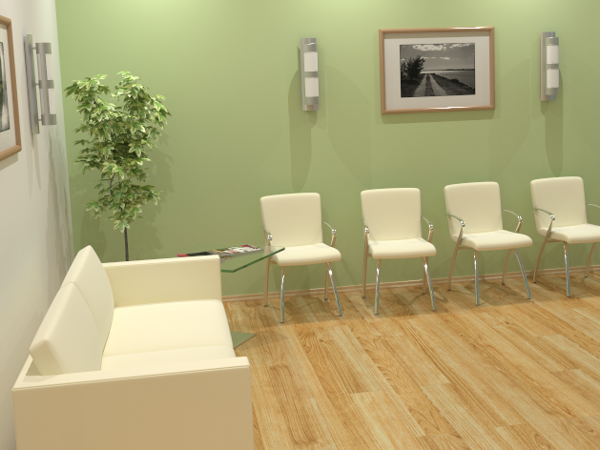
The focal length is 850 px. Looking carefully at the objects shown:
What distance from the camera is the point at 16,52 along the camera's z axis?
4.68 metres

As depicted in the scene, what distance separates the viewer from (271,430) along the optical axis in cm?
450

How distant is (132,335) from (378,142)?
3176 mm

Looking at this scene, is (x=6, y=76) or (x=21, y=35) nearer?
(x=6, y=76)

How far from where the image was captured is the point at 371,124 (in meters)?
6.95

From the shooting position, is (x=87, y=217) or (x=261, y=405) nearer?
(x=261, y=405)

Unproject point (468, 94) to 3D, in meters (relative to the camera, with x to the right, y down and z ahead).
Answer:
(1.42, -1.10, 7.03)

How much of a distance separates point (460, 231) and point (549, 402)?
2470 millimetres

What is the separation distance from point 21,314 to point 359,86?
3483mm

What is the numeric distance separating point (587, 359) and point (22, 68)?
3.82 meters

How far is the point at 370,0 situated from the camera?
6.77 m

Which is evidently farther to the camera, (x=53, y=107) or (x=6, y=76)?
(x=53, y=107)

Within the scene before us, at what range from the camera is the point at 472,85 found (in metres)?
7.02

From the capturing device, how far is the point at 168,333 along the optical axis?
4.50 meters

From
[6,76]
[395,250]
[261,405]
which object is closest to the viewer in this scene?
[6,76]

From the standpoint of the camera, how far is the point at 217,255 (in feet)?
17.3

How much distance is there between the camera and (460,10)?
6.90m

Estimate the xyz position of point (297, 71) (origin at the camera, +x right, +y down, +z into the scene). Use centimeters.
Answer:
(-2, -124, 678)

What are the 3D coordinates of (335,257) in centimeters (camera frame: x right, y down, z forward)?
(27, 24, 634)

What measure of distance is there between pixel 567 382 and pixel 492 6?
3409 mm

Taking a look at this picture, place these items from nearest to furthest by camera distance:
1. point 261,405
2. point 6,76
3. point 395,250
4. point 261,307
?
1. point 6,76
2. point 261,405
3. point 395,250
4. point 261,307

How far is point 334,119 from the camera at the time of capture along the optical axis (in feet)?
22.6

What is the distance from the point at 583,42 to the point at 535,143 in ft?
3.16
